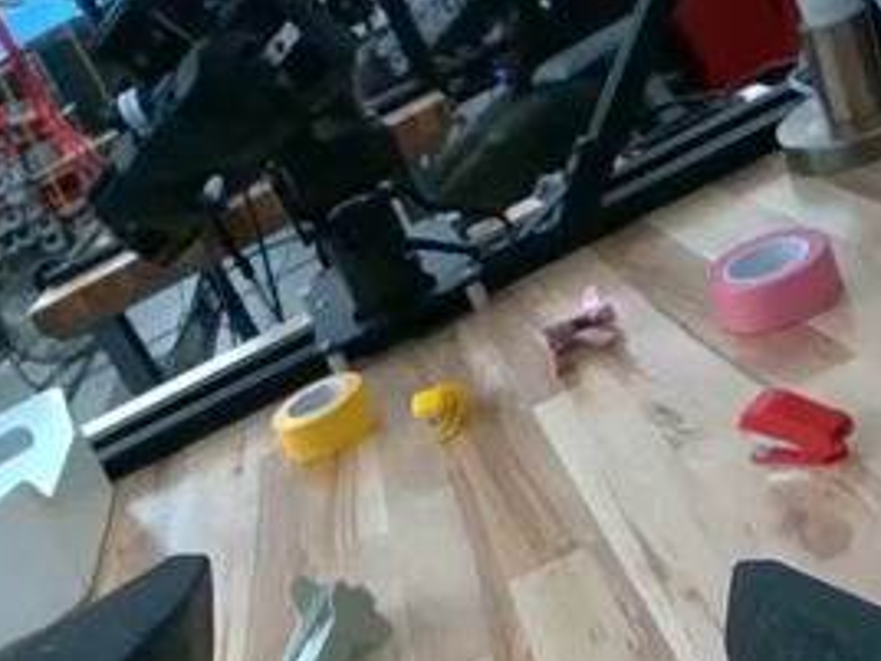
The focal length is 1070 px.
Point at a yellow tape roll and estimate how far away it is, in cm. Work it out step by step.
Position in the image: (327, 416)
Edges: (281, 439), (369, 395)
Span in pixels = sqrt((369 - 281)**2 + (439 - 395)**2) = 98 px
Actual span ~ 5.9 cm
Distance = focal length * actual span / span in pixels = 1070 * 5.9 / 98 = 64.4 cm
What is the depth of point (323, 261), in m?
0.744
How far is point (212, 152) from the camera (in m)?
0.535
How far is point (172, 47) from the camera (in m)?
0.559
